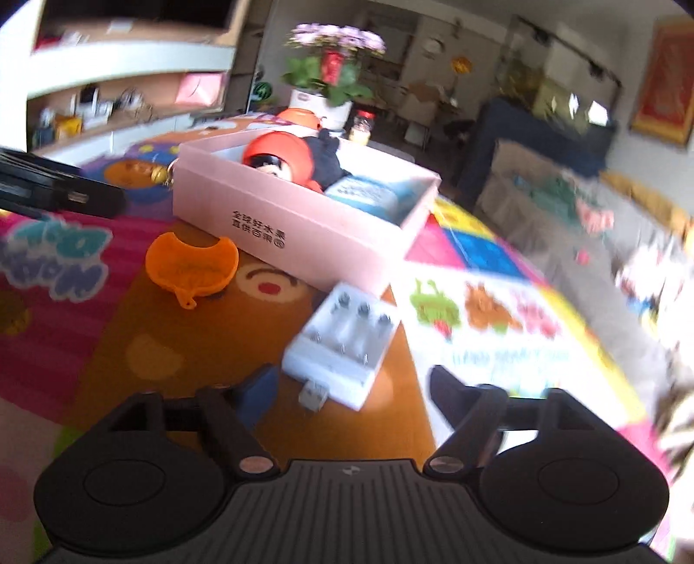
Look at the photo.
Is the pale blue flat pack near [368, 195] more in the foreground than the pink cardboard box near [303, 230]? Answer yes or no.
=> no
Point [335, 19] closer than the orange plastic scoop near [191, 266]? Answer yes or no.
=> no
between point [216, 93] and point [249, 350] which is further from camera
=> point [216, 93]
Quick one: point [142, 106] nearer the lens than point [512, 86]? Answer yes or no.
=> yes
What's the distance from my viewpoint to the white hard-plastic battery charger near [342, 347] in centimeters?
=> approx. 18 cm
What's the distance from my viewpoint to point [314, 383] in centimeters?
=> approx. 17 cm
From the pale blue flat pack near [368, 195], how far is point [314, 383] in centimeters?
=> approx. 19 cm
